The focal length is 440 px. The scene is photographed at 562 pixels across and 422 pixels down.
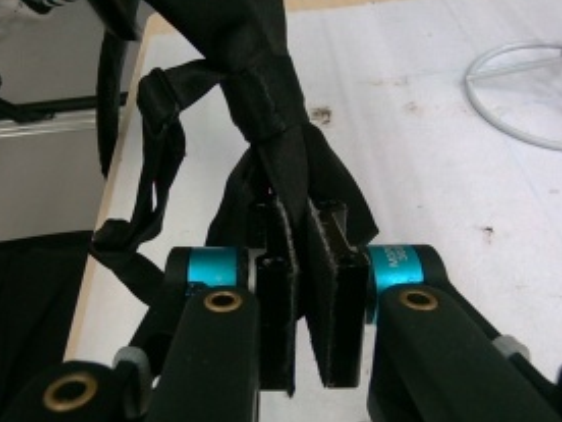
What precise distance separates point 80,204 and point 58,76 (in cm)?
67.3

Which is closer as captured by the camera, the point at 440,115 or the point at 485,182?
the point at 485,182

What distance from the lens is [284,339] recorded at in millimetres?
82

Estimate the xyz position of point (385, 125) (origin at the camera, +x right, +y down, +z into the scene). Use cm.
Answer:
(8.2, -6.8, 35.9)

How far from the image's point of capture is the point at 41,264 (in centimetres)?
45.9

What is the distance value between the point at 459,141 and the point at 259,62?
29.2 centimetres

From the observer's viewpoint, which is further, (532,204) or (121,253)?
(532,204)

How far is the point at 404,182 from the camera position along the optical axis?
32.0 cm

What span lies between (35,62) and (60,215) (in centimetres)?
83.4

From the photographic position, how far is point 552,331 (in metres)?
0.247

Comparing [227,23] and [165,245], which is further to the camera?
[165,245]

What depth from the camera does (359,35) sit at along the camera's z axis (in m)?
0.444

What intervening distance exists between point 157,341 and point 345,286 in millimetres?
33

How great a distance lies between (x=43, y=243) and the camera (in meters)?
0.561

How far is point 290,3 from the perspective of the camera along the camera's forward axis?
0.501 m

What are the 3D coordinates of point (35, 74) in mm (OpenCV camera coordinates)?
(-902, -502, 1556)

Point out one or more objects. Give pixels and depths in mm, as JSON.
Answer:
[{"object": "folded fabric", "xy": [263, 62], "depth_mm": 86}]

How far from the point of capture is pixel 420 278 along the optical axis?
7.9 centimetres
